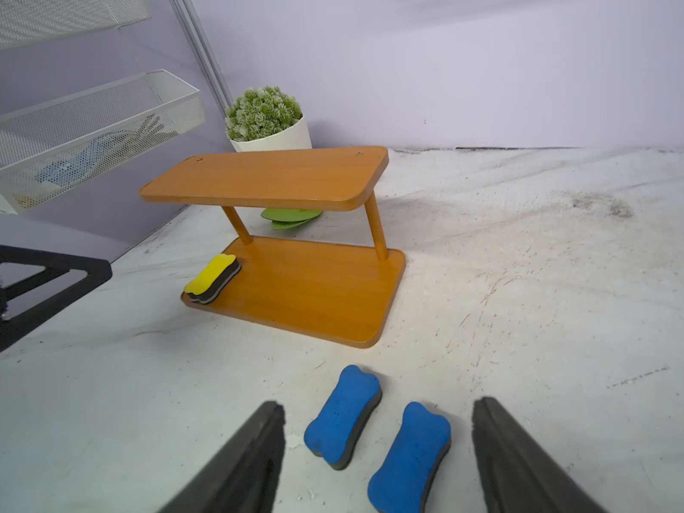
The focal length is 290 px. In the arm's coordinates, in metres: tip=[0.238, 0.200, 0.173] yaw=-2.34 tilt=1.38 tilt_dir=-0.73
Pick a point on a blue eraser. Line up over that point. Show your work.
Blue eraser: at (402, 479)
Spot straight below the gripper: below the image
Gap right in the image ≈ -0.010 m
Gap up in the image ≈ 0.021 m
Image right, in the arm's axes = (cos(yaw), sin(yaw)) = (cos(-2.34), sin(-2.34)) = (-0.696, -0.718)
Image up, in the arm's axes = (-sin(yaw), cos(yaw)) = (0.718, -0.696)
Move = gap right * image right + gap up * image up = -0.010 * (-0.696, -0.718) + 0.021 * (0.718, -0.696) = (0.022, -0.007) m
Target = tip + move = (0.238, 0.200) + (0.022, -0.007) = (0.260, 0.193) m
Length of the move = sqrt(0.022^2 + (-0.007)^2) = 0.023 m
Lined up before moving (within 0.02 m)? 0.023 >= 0.02, so no
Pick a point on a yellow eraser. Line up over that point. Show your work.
Yellow eraser: at (200, 284)
Spot straight below the gripper: below the image
Gap right in the image ≈ -0.264 m
Gap up in the image ≈ 0.228 m
Image right, in the arm's axes = (cos(yaw), sin(yaw)) = (cos(-2.34), sin(-2.34)) = (-0.696, -0.718)
Image up, in the arm's axes = (-sin(yaw), cos(yaw)) = (0.718, -0.696)
Move = gap right * image right + gap up * image up = -0.264 * (-0.696, -0.718) + 0.228 * (0.718, -0.696) = (0.347, 0.031) m
Target = tip + move = (0.238, 0.200) + (0.347, 0.031) = (0.585, 0.231) m
Length of the move = sqrt(0.347^2 + 0.031^2) = 0.348 m
Lined up before moving (within 0.02 m)? 0.348 >= 0.02, so no
